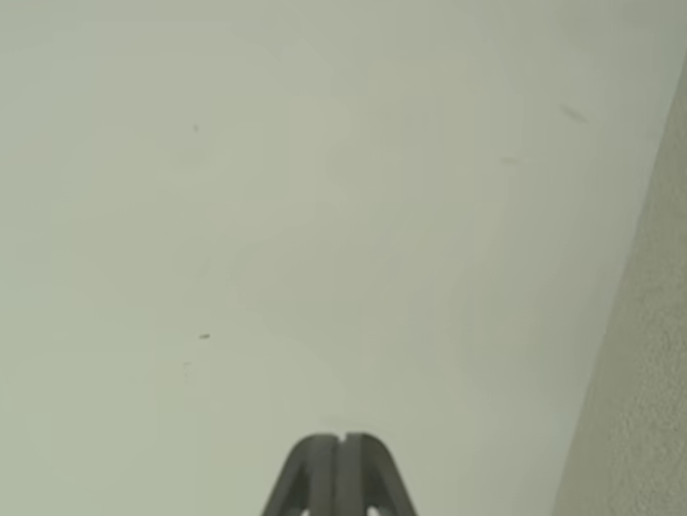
By my estimate, the point at [489, 20] is 0.493 meters from the camera.
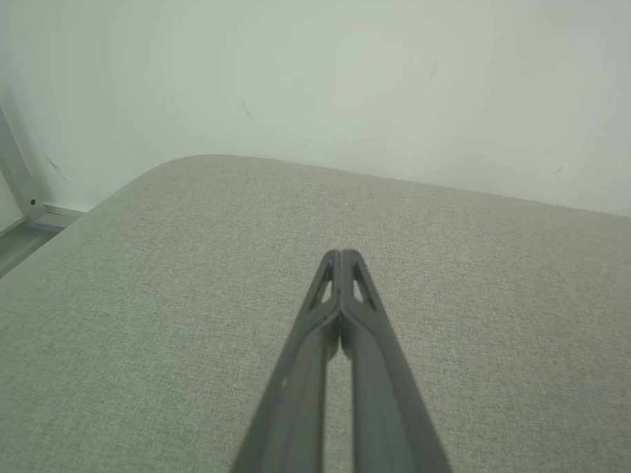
By my estimate, the metal frame post at [1, 145] is 0.643 meters from the camera.
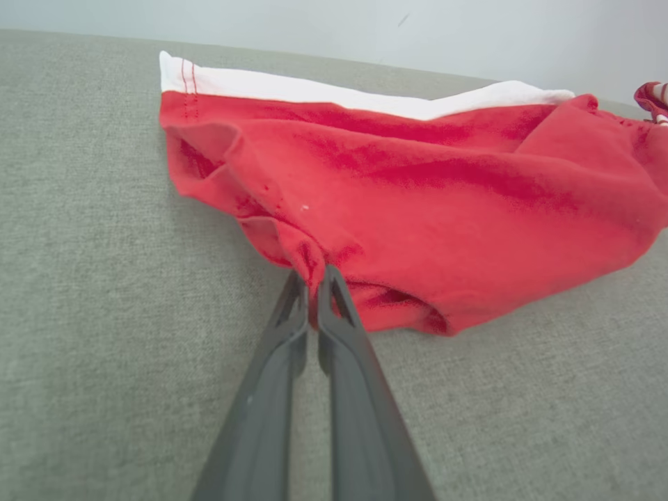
By my estimate, the garment at [420, 202] is 0.154 meters from the camera.
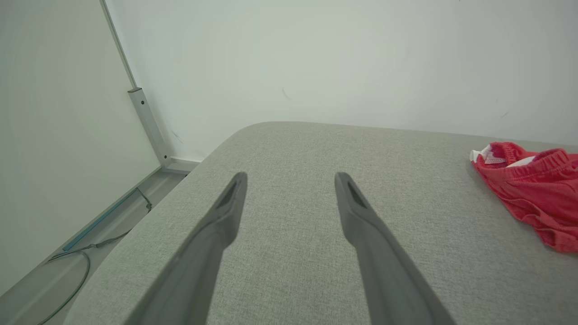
By my estimate, the point at [267, 229] is 0.244 meters from the camera.
